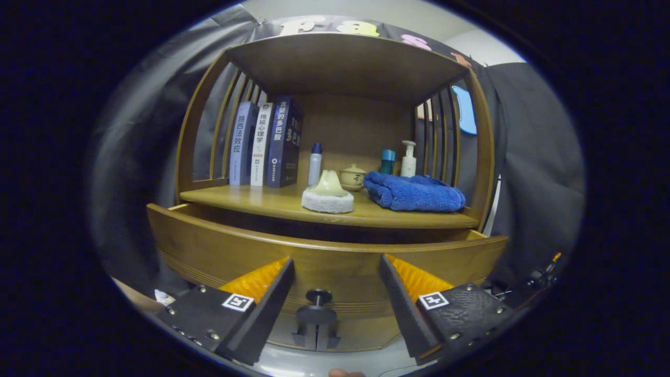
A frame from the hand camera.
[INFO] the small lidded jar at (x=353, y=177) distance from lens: 45.2 cm
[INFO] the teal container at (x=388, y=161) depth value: 46.9 cm
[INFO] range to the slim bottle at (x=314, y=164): 45.9 cm
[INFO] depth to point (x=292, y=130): 43.1 cm
